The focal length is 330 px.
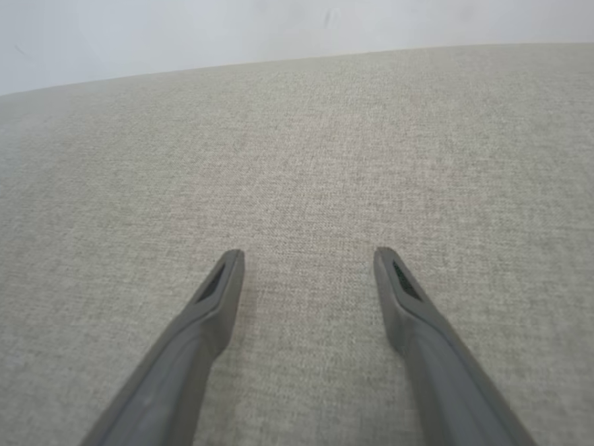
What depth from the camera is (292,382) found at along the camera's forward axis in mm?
88

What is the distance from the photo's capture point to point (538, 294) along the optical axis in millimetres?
90

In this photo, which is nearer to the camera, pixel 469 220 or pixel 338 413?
pixel 338 413

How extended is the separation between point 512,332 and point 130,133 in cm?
23.9

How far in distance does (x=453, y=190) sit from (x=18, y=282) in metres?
0.181

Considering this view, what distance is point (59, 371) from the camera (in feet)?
0.344

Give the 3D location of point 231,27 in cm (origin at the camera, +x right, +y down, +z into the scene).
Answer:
(-9.6, -29.0, 50.8)

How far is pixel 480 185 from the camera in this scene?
125mm

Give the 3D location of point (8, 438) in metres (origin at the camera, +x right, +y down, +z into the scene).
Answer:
(-0.088, 0.065, 0.094)

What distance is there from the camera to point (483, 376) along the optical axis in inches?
2.35

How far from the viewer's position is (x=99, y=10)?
545 millimetres

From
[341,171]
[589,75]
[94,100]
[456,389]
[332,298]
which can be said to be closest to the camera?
[456,389]

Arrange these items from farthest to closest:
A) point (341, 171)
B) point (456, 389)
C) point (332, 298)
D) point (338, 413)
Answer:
point (341, 171)
point (332, 298)
point (338, 413)
point (456, 389)

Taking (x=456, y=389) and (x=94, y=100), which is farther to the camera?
(x=94, y=100)

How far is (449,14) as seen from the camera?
1.387 feet

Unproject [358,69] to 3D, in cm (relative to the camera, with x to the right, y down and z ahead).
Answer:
(4.7, -11.6, 25.0)

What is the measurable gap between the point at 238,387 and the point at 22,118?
1.149ft

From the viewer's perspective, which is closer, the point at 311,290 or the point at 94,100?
the point at 311,290

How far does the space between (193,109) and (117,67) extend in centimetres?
47.4

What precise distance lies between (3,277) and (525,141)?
236 mm

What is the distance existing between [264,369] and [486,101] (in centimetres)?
17.6

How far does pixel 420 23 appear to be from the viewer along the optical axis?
0.438 metres

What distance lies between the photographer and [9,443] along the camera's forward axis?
0.093 metres
